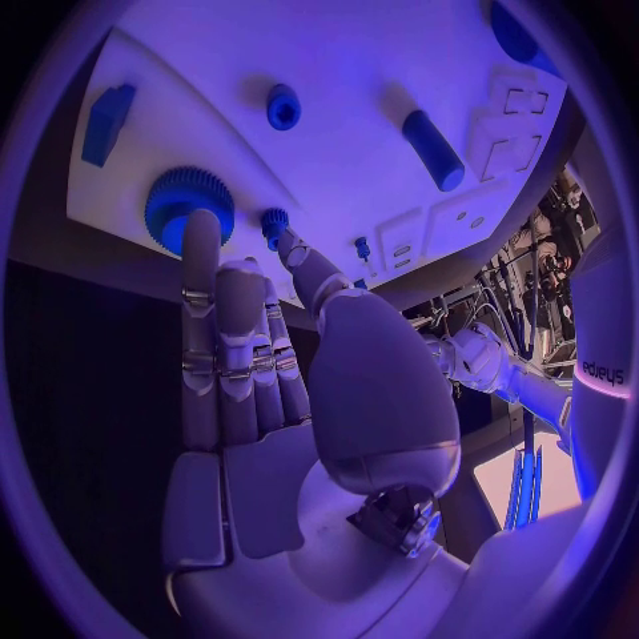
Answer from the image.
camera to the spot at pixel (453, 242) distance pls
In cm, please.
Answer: Roughly 22.1 cm.
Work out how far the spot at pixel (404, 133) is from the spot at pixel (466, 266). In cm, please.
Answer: Just about 45.0 cm.
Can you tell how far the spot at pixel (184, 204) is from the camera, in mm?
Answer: Maybe 75 mm.
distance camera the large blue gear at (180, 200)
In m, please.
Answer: Somewhere near 0.073 m.
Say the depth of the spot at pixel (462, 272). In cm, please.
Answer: Looks like 39.7 cm.
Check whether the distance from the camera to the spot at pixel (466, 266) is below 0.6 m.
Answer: yes
